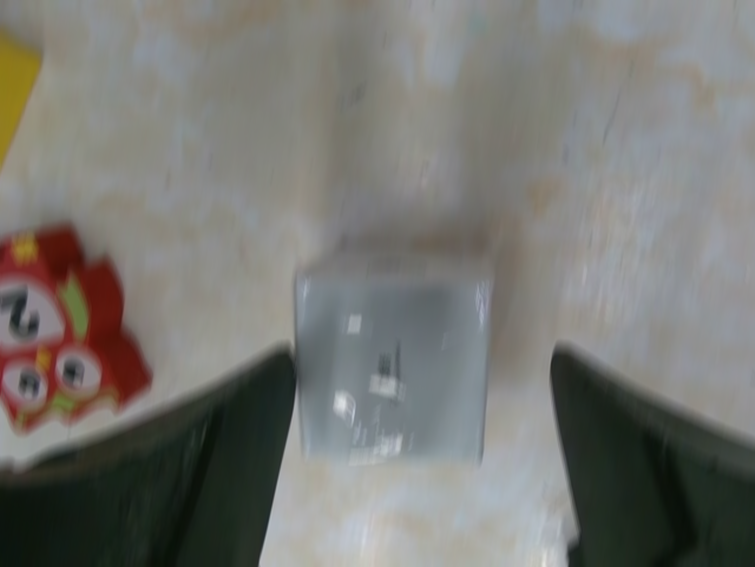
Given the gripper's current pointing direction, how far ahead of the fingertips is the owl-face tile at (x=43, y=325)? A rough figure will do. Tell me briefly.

Estimated 3 centimetres.

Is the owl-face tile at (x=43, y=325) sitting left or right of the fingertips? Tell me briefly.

From what I can see, left.

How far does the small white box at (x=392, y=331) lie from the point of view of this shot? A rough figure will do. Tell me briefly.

Roughly 14 centimetres.

